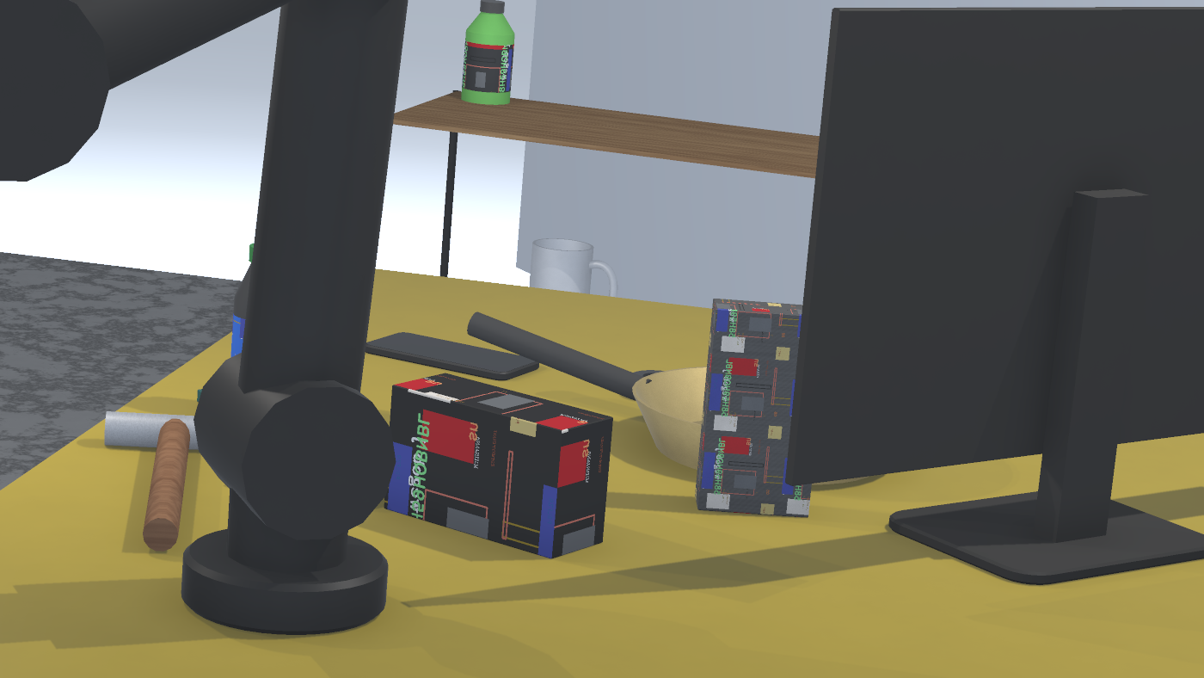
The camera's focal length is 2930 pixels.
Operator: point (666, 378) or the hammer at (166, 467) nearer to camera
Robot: The hammer at (166, 467)
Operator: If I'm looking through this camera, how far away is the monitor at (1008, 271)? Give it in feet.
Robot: About 7.2 ft
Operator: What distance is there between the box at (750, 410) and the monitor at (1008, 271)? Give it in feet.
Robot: About 0.8 ft
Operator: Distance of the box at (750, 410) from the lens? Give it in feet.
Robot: About 7.5 ft
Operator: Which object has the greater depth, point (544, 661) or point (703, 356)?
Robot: Point (703, 356)
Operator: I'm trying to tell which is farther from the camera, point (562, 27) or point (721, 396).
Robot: Point (562, 27)
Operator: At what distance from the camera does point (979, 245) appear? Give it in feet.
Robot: About 7.1 ft
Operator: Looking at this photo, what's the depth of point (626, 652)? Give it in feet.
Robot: About 6.4 ft
